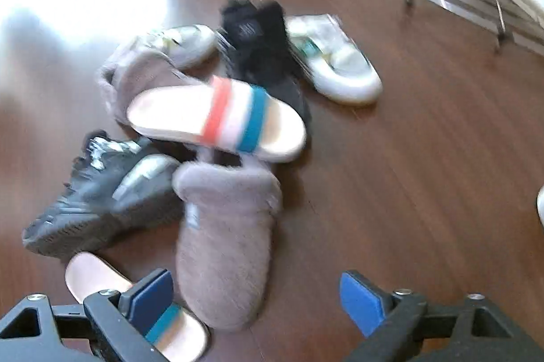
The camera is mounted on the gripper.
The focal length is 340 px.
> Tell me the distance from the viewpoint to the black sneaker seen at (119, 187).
16.0 inches
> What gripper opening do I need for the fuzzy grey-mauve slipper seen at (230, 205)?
4.5 inches
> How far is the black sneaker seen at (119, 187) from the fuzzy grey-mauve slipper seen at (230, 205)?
6.1 inches
